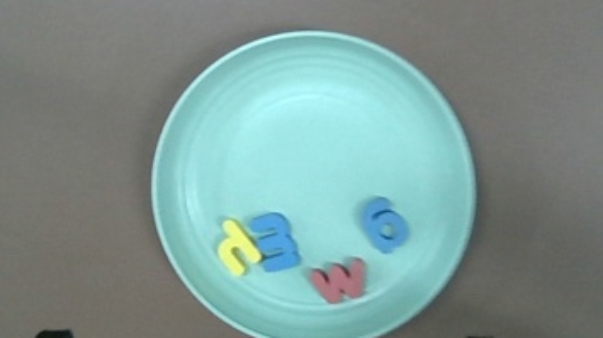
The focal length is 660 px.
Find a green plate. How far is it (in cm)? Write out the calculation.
Pixel: (311, 124)
Endpoints: (153, 190), (474, 190)
Size in the image = 474 - 153 = 321 px
Real size ≈ 19.9 cm
Distance from the camera = focal length · real size / size in the image = 660 · 19.9 / 321 = 40.9 cm
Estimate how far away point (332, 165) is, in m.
0.428
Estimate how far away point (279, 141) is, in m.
0.429
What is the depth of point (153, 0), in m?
0.429
